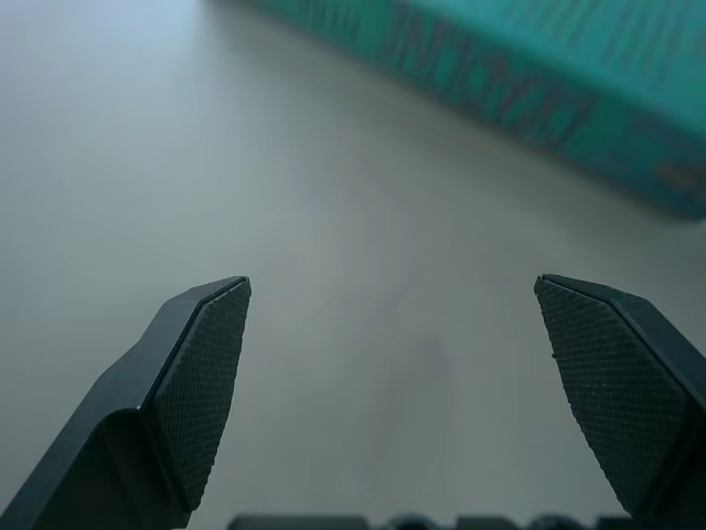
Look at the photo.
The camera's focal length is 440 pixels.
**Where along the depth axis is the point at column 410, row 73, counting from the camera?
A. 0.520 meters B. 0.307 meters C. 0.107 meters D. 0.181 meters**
D

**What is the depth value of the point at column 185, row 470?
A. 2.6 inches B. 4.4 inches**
A

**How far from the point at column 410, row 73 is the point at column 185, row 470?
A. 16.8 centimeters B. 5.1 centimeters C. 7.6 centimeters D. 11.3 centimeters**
A

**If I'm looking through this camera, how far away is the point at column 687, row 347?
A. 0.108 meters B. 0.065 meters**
B

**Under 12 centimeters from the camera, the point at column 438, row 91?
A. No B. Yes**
A

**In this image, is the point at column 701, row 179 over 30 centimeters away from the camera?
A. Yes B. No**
B

